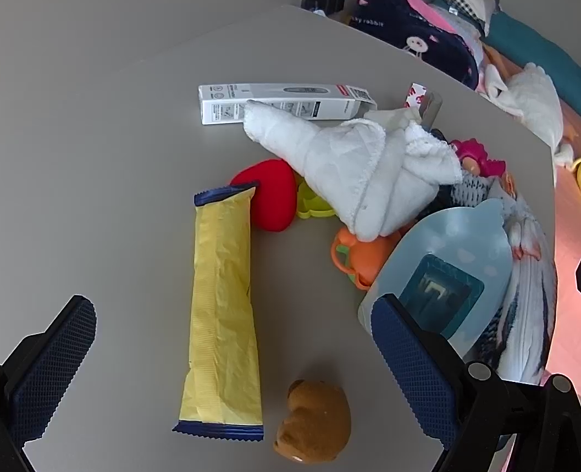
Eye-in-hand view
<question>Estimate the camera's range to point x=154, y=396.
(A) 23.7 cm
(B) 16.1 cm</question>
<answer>(B)</answer>
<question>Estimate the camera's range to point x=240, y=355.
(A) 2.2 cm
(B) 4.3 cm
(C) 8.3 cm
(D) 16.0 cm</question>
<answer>(D)</answer>
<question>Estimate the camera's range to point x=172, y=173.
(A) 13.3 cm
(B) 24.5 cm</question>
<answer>(B)</answer>
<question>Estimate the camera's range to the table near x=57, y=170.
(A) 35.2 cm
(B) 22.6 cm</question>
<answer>(B)</answer>
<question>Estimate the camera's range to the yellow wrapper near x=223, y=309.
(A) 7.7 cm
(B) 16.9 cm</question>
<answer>(B)</answer>
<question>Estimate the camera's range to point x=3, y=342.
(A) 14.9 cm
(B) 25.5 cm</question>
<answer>(A)</answer>
